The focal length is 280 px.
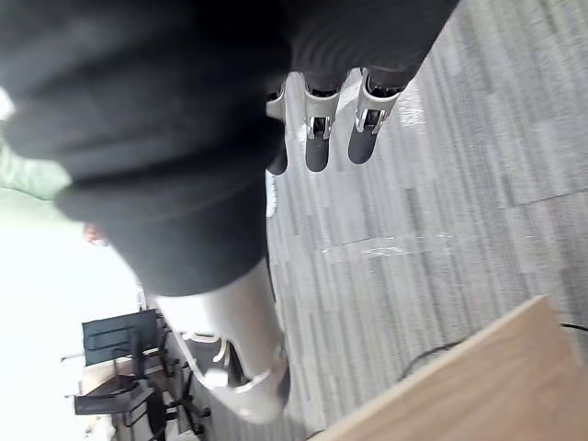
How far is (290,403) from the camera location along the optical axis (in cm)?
125.8

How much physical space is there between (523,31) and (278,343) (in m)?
0.78

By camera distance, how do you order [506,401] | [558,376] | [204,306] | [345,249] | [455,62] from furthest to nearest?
[345,249] → [455,62] → [558,376] → [506,401] → [204,306]

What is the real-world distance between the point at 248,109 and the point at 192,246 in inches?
1.13

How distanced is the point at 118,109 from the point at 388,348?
925 millimetres

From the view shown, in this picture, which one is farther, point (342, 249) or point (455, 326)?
point (342, 249)

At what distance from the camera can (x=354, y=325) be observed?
0.93 m

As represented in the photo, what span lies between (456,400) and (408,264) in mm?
520

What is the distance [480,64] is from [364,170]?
361mm

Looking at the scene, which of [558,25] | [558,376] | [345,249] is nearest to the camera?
[558,376]

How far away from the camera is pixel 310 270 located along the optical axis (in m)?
1.10

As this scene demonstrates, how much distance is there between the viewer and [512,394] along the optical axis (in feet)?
1.06

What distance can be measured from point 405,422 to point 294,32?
0.29 m

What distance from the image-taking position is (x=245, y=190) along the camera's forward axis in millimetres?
56

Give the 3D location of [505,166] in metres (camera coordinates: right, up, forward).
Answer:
(0.451, 0.132, 0.570)

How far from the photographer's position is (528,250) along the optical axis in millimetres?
547

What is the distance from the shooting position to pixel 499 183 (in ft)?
1.91

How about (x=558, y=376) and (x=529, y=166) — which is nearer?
(x=558, y=376)

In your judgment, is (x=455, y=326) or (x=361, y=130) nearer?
(x=361, y=130)

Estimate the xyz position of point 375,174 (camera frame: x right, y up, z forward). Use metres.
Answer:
(0.266, 0.170, 0.828)

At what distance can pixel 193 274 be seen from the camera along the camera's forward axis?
2.41 inches

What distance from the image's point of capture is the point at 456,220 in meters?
0.65

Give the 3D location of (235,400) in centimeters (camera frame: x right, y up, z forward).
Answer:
(-1.4, -4.8, 8.0)
